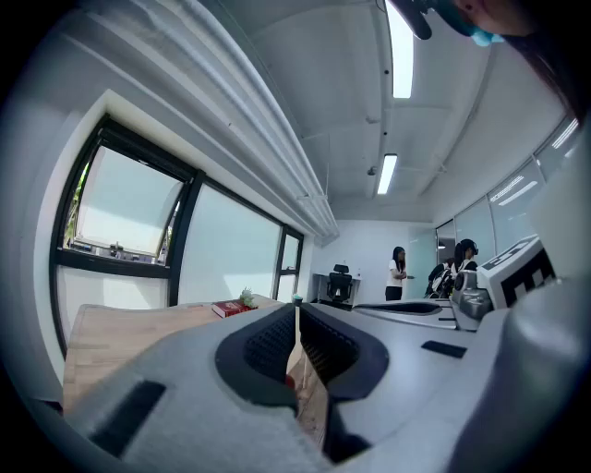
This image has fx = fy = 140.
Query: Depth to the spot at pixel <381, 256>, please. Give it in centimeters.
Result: 336.7
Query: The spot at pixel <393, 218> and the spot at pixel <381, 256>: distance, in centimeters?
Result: 116.9
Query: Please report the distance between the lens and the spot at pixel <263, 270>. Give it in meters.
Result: 2.118
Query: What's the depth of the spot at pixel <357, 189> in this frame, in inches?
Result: 143.3
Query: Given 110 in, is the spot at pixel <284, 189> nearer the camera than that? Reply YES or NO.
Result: YES
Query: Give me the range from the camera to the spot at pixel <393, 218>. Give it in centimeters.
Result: 349.6
